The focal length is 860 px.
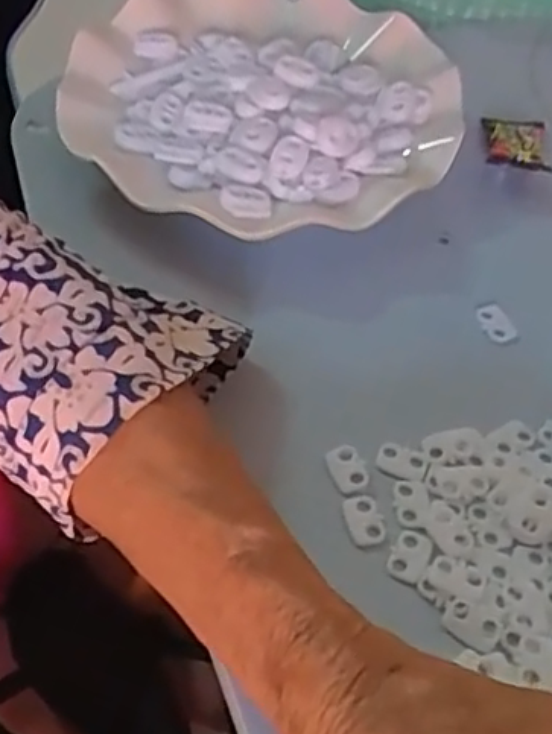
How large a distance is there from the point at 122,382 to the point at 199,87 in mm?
205

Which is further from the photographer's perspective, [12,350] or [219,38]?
[219,38]

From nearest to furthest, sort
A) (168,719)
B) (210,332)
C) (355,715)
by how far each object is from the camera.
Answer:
(355,715) → (210,332) → (168,719)

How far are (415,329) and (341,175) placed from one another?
7.7 cm

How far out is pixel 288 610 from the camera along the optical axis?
21.8cm

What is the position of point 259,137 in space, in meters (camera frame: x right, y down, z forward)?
(-0.008, -0.102, 0.389)

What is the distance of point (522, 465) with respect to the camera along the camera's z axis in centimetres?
31.4

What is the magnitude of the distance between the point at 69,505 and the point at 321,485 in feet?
0.298

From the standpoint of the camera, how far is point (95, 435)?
10.15 inches

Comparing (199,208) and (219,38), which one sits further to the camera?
(219,38)

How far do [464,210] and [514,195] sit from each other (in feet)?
0.102

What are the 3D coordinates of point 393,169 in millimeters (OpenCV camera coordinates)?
(53, -89, 391)

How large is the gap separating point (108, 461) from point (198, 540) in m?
0.040

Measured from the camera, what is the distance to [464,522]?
29.7cm

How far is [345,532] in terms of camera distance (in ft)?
0.969

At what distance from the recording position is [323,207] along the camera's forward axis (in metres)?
0.372

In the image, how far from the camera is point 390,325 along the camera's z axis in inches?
14.24

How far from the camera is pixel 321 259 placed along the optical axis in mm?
360

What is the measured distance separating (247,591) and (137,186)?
0.202 metres

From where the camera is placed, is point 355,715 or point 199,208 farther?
point 199,208

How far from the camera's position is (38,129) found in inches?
16.75

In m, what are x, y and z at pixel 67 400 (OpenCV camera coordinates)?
(-0.064, 0.010, 0.262)

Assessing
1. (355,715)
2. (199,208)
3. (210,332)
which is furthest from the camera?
(199,208)
